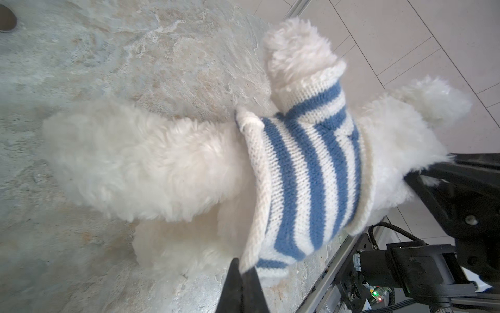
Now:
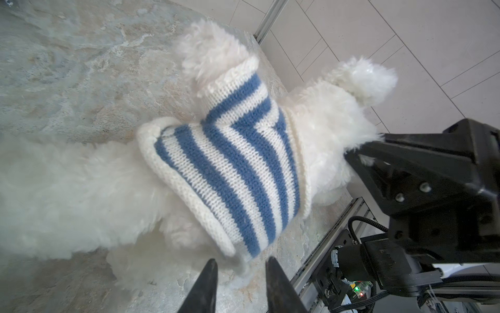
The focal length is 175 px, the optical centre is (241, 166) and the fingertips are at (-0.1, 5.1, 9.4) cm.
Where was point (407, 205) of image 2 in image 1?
[481, 229]
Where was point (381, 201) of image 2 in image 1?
[446, 223]
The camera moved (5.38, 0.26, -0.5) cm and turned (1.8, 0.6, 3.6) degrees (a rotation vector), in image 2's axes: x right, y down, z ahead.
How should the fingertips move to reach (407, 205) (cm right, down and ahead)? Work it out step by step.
In image 1: (481, 229)
Lens distortion: small
With the camera's turn undone = (481, 229) rotated by (-1.8, -0.6, -3.6) degrees = (482, 219)
Shift in x = 482 - 407 = 75 px
Pixels from centre = 482 - 241 = 241 px
Depth = (focal length * move right - pixels from centre * move ahead) / shift = (175 * 5.38 - 241 * (-0.5)) / 75 = (941.5 - (-120.5)) / 75 = 1062 / 75 = 14.2 cm
Right of the camera ≈ 13.5 cm
Down from the camera ≈ 2.9 cm
Offset = (right, down, depth) - fingertips = (13.5, 2.9, 14.2) - (-0.1, 5.1, 9.4) = (13.6, -2.2, 4.8) cm
Between the fingers? no
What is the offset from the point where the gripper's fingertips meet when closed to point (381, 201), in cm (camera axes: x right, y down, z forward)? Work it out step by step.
In image 1: (446, 223)
Lens distortion: small
With the camera's turn undone = (446, 223) rotated by (-1.8, -0.6, -3.6) degrees = (447, 215)
Shift in x = 447 - 381 = 66 px
Pixels from centre = 447 - 241 = 206 px
Depth = (focal length * move right - pixels from centre * move ahead) / shift = (175 * 5.38 - 206 * (-0.5)) / 66 = (941.5 - (-103)) / 66 = 1044.5 / 66 = 15.8 cm
Right of the camera ≈ 12.7 cm
Down from the camera ≈ 3.0 cm
Offset = (right, down, depth) - fingertips = (12.7, 3.0, 15.8) - (-0.1, 5.1, 9.4) = (12.8, -2.1, 6.4) cm
Between the fingers? no
